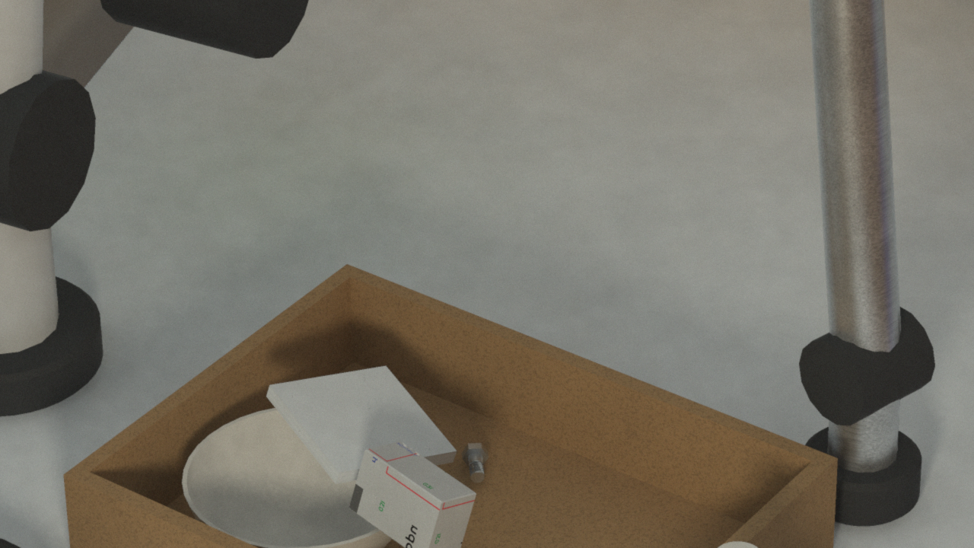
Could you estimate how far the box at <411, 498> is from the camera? 7.8 ft.
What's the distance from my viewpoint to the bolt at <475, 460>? 8.3 ft.
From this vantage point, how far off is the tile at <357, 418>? 8.1 ft.
